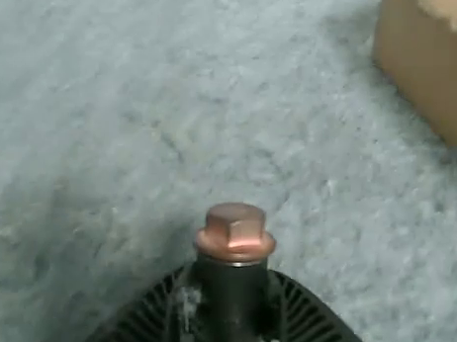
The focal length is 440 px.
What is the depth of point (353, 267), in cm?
15.9
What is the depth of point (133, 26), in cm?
24.6
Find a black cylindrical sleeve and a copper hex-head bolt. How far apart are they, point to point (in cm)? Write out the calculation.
Black cylindrical sleeve: pixel (225, 325), depth ~ 10.7 cm
Copper hex-head bolt: pixel (234, 232), depth ~ 10.3 cm
Gap across the image ~ 2.3 cm
Depth gap = 10.7 - 10.3 = 0.4 cm
Total distance = sqrt(gap across the image**2 + depth gap**2) = sqrt(2.3**2 + 0.4**2) = 2.3 cm
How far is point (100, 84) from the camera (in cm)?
22.0
